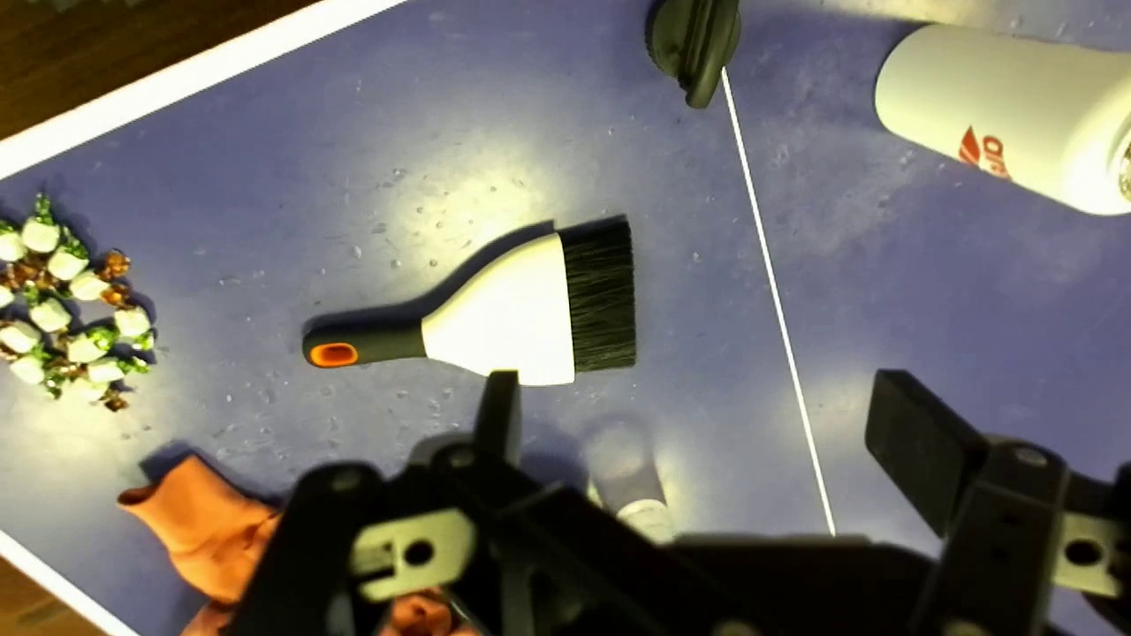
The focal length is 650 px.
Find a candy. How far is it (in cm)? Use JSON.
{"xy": [49, 314], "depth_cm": 50.5}
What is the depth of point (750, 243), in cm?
60.3
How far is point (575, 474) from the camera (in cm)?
70.8
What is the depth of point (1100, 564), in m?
0.11
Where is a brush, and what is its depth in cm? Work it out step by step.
Location: (512, 319)
Opposite edges: (304, 330), (634, 295)
Span in pixels = sqrt((634 - 304)^2 + (330 - 295)^2) = 332 px
Physical span ≈ 29.0 cm
Depth = focal length * physical span / span in pixels = 650 * 29.0 / 332 = 56.8 cm
